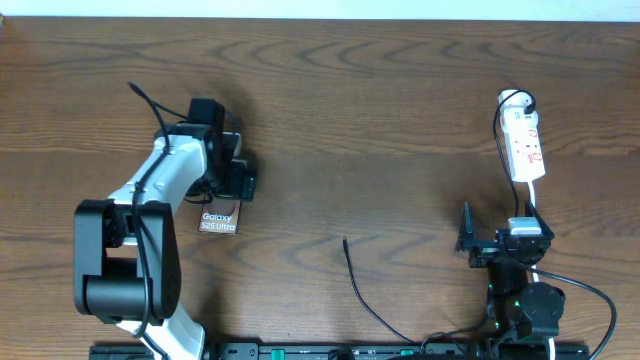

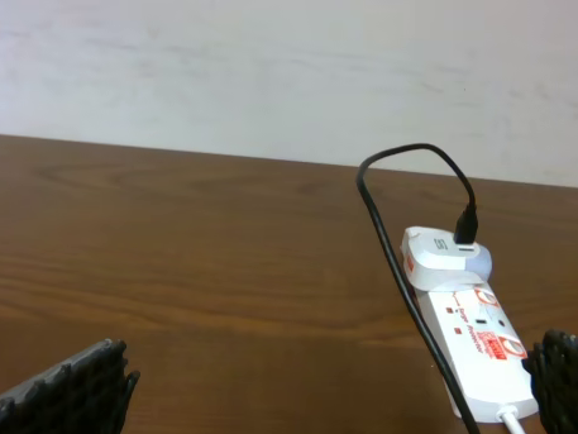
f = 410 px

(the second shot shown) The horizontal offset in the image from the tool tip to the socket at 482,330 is 4.9 in to the right.
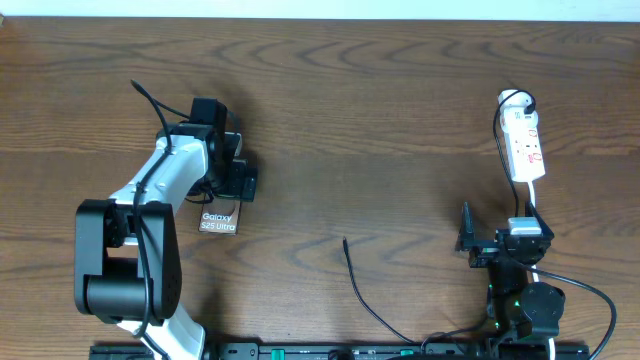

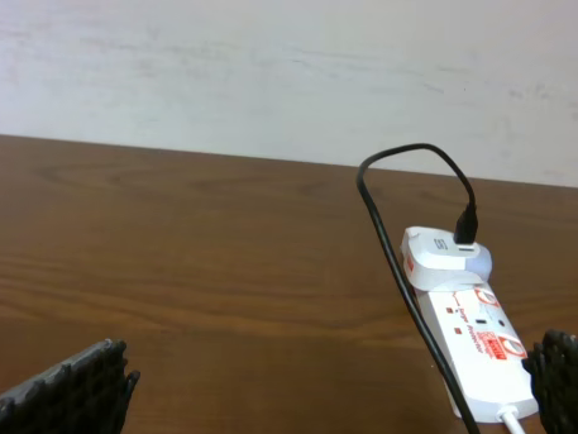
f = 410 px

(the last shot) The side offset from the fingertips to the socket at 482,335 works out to 4.9 in to the right.
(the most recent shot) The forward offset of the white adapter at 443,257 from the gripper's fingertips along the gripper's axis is 9.1 in.
